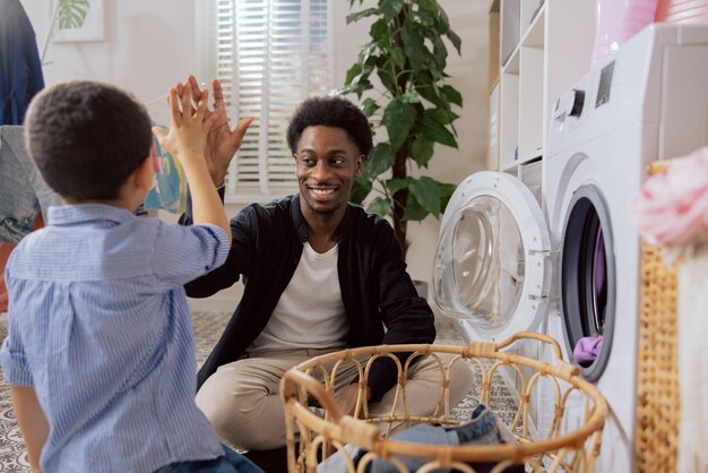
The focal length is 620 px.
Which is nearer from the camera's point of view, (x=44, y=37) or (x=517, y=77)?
(x=517, y=77)

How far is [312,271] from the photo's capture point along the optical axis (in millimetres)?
1438

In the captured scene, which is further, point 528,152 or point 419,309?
point 528,152

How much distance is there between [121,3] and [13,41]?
895 mm

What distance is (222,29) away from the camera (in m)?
3.24

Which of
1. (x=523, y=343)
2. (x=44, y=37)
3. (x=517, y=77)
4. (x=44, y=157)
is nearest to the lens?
(x=44, y=157)

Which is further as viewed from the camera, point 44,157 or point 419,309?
point 419,309

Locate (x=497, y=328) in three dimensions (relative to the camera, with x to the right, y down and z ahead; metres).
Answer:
(0.33, 0.21, 1.42)

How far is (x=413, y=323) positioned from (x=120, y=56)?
102 inches

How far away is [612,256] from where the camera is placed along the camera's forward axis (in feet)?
3.05

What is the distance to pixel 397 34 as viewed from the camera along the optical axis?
266 centimetres

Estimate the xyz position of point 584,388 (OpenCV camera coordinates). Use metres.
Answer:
(0.34, 0.22, 0.90)

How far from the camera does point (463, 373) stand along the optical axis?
1.35 m

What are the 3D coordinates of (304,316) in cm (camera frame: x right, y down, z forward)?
(-11, 18, 143)

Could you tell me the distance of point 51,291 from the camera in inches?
29.0

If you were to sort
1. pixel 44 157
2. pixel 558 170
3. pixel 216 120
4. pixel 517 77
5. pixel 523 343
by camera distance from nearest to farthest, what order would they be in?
pixel 44 157 < pixel 216 120 < pixel 558 170 < pixel 523 343 < pixel 517 77

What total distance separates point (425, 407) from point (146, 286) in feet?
2.37

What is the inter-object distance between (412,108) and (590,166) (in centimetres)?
155

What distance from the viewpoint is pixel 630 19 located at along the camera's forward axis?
3.81 feet

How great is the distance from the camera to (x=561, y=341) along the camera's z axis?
1251mm

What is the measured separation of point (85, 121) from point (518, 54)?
1.66 m

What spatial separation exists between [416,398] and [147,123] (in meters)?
0.78

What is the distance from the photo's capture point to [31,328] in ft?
2.46
